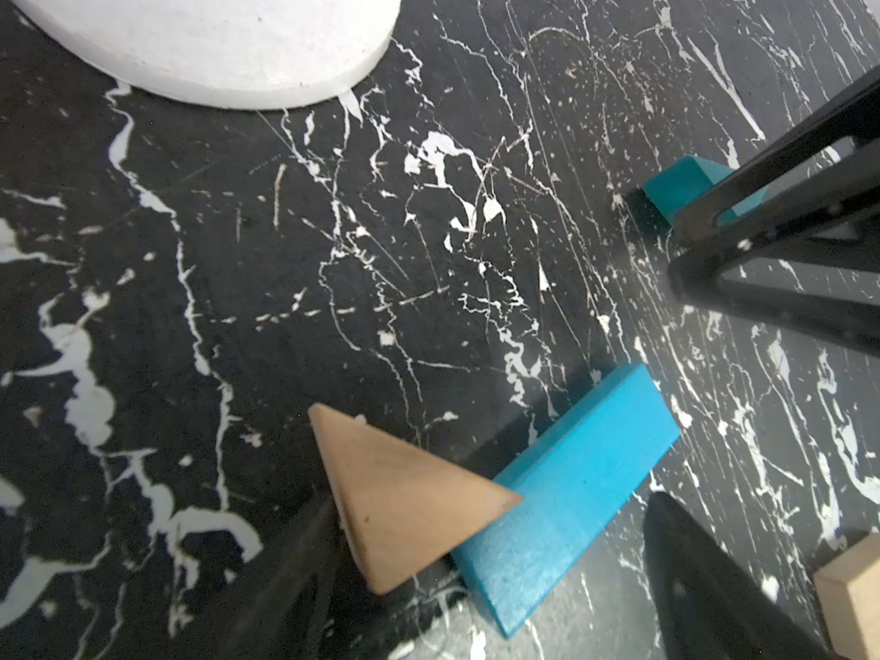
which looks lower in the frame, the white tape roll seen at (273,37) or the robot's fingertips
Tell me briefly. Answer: The robot's fingertips are lower in the frame.
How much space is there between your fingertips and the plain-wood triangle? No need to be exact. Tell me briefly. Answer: About 2 cm from the plain-wood triangle.
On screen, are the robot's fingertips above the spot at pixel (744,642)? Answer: Yes.
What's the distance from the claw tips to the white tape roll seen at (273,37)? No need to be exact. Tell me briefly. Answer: Estimated at 15 cm.
